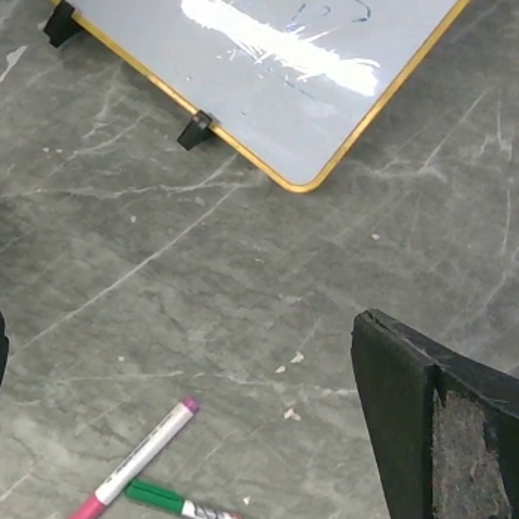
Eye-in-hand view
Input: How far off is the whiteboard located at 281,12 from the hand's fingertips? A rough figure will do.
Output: The fingertips are 34 centimetres from the whiteboard located at 281,12.
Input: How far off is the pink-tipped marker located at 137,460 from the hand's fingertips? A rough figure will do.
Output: The fingertips are 29 centimetres from the pink-tipped marker located at 137,460.
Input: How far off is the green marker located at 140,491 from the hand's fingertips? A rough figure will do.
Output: The fingertips are 30 centimetres from the green marker located at 140,491.
